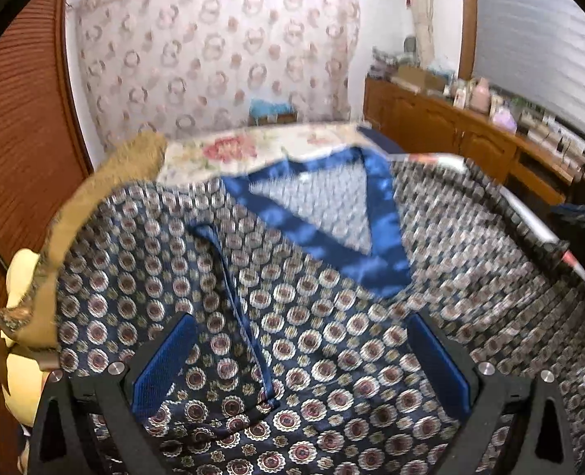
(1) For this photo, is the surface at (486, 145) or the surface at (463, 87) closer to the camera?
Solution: the surface at (486, 145)
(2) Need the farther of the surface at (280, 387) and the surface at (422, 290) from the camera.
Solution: the surface at (422, 290)
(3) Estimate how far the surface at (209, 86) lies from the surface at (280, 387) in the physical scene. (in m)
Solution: 1.909 m
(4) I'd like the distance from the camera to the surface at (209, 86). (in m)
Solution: 1.522 m
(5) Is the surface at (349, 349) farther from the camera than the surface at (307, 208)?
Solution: nope
